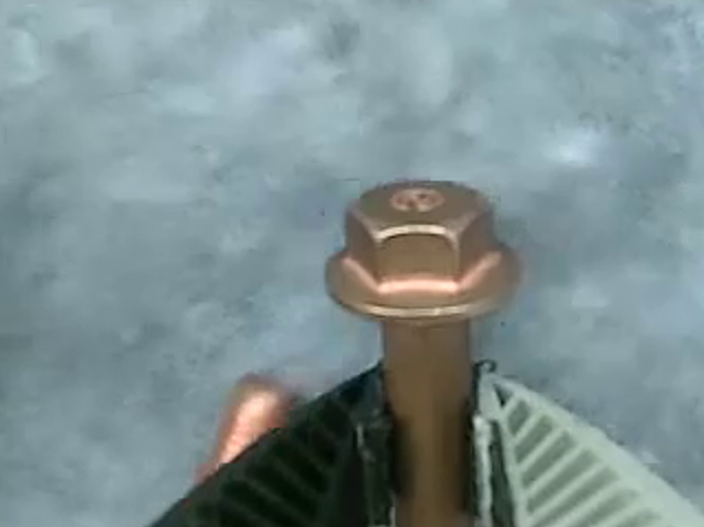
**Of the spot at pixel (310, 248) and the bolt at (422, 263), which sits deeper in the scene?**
the spot at pixel (310, 248)

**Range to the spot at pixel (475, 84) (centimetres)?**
12.5 cm

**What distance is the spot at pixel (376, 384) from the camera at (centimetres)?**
12.8 cm

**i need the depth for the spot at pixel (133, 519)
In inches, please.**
6.0 in

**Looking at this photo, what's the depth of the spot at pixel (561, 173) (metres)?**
0.127 m

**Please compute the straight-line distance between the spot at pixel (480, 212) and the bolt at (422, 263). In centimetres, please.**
0.9 cm

